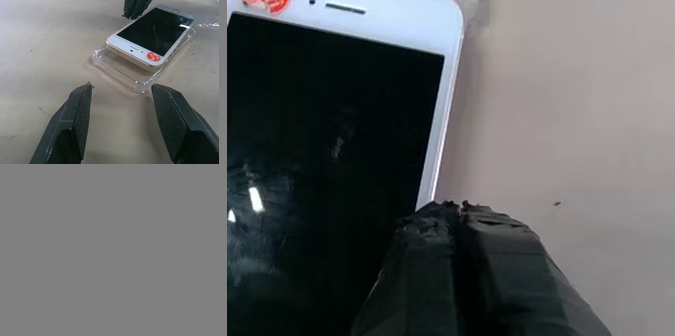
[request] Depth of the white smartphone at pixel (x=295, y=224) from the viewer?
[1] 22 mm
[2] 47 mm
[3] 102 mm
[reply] 3
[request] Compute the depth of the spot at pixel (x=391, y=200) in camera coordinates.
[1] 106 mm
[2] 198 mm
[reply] 1
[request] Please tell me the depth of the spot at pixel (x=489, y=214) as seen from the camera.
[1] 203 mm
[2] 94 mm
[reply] 2
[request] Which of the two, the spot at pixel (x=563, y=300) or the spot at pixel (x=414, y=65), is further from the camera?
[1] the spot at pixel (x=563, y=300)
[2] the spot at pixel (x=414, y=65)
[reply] 2
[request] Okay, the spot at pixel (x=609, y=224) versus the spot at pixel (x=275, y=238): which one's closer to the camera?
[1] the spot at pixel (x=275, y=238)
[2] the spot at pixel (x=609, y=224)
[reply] 1
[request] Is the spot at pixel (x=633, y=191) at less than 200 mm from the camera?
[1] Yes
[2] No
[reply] 1
